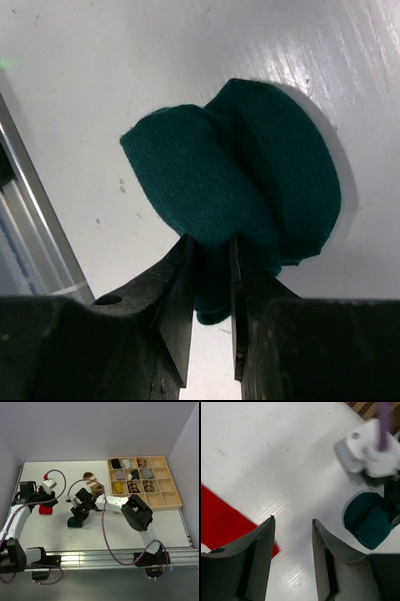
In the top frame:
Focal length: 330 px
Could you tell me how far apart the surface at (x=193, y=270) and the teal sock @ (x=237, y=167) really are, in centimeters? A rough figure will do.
5 cm
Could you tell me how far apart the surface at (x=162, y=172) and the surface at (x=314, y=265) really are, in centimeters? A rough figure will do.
8 cm
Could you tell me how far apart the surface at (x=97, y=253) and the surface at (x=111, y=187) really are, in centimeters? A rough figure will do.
6 cm
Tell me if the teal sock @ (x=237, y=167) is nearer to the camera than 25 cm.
Yep
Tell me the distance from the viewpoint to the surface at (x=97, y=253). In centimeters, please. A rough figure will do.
24 cm
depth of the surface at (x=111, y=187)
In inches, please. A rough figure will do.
8 in
